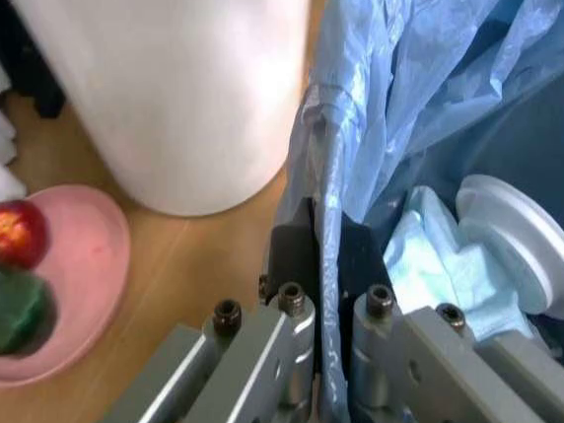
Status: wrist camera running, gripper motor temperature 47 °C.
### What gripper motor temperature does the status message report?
The gripper motor temperature is reported as 47 °C.

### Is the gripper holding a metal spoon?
No, it's pinching blue plastic.

### Identify whichever of the spot @ <519, 243> and pixel <78, 170> lies farther from the camera.
Pixel <78, 170>.

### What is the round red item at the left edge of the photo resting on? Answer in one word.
Plate

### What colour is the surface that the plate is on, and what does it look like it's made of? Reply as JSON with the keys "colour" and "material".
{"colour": "light brown", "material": "wood"}

